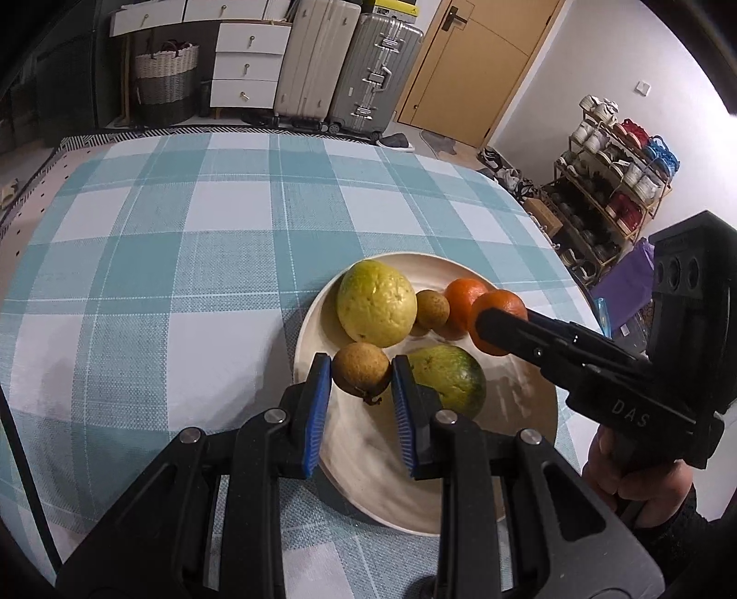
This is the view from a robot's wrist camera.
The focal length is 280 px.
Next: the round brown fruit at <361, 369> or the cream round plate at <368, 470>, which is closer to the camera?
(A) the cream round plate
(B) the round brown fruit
B
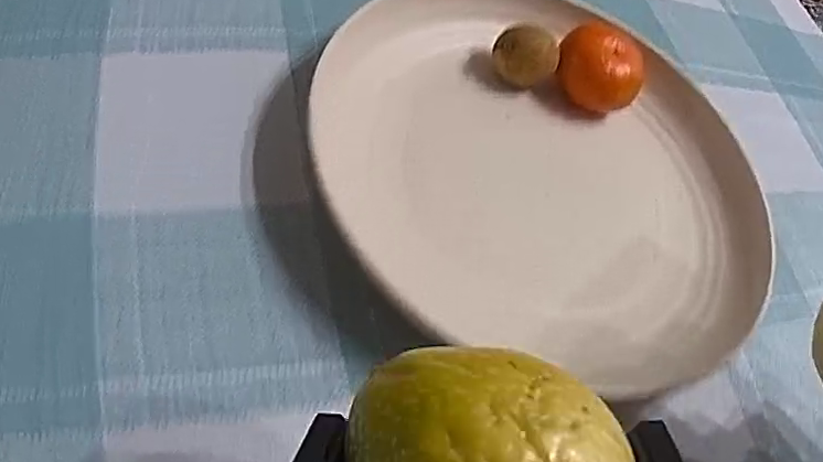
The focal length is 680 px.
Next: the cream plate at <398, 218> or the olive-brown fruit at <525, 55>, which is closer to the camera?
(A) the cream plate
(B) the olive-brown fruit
A
